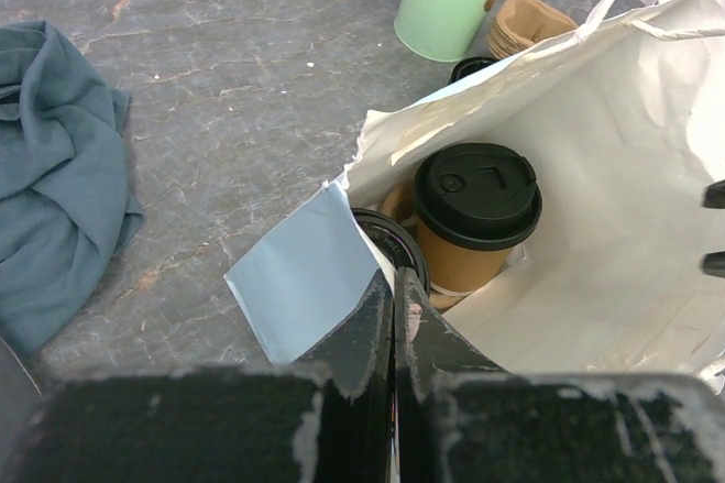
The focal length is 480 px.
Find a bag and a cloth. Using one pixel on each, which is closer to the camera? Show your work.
Bag: at (635, 108), depth ≈ 27.3 cm
Cloth: at (32, 207), depth ≈ 33.3 cm
Depths: 27.3 < 33.3
Closer to the camera: bag
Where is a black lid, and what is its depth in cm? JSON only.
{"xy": [476, 191], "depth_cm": 30.8}
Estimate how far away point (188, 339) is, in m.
0.350
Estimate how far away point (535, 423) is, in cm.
3.1
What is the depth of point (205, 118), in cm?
45.7
